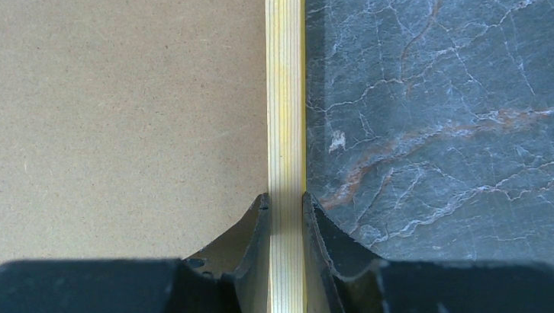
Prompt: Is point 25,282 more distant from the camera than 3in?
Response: no

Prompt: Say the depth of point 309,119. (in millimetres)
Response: around 158mm

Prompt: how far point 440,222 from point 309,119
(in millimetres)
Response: around 80mm

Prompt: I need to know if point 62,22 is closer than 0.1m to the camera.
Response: no

